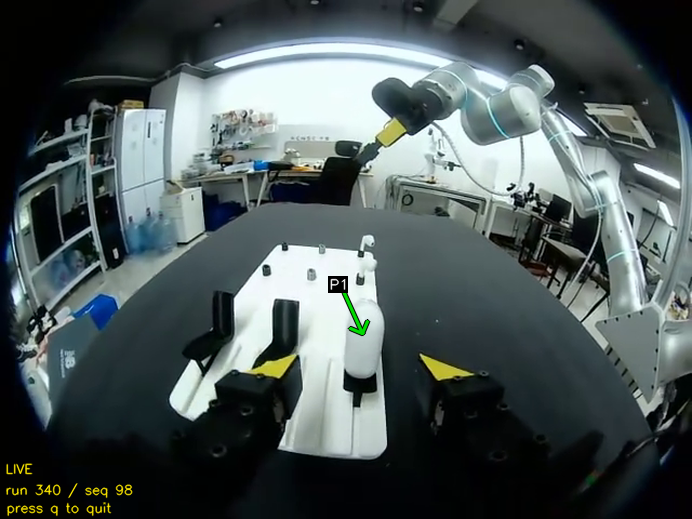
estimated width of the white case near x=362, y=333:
0.023 m
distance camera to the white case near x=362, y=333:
0.129 m
